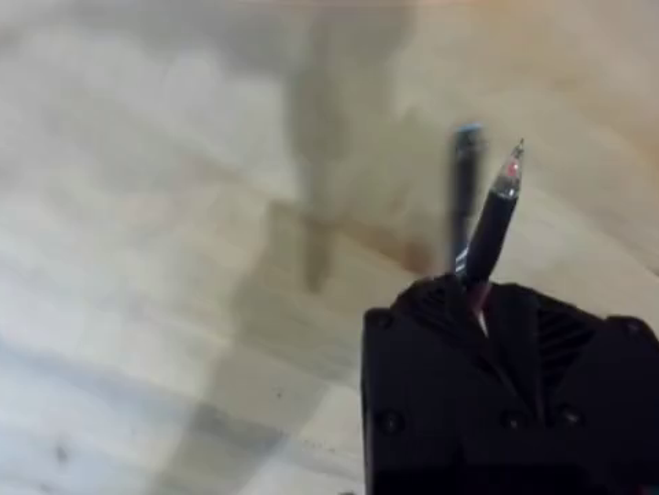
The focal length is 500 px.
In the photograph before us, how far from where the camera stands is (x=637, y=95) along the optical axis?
1.032 ft

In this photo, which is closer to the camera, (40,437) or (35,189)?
(35,189)

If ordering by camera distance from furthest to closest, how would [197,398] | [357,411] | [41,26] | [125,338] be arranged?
[357,411], [197,398], [125,338], [41,26]

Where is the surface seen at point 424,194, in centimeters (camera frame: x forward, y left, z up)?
(30.9, -6.0, 3.3)

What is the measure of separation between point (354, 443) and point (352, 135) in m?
0.217

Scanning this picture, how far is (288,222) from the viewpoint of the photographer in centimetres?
29.8

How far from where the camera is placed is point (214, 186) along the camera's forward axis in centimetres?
28.3

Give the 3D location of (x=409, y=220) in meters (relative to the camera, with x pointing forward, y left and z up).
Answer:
(0.313, -0.051, 0.017)

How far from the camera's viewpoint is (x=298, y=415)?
0.342 metres

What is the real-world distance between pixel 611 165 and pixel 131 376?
33.8 centimetres

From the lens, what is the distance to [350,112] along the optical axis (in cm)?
28.4

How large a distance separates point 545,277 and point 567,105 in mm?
117

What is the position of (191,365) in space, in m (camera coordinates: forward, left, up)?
(0.315, 0.085, -0.073)

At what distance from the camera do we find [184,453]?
332 millimetres

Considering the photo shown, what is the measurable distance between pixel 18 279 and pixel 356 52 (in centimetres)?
22.0

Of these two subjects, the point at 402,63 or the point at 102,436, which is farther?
the point at 102,436

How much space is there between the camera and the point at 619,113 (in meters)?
0.316

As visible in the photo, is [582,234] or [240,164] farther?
[582,234]

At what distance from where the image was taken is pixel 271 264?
305 mm

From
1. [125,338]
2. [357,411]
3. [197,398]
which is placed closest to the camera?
[125,338]

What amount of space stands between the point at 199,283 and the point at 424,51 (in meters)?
0.186

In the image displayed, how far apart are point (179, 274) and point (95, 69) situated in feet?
0.377

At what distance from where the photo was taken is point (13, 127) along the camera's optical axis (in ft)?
0.835
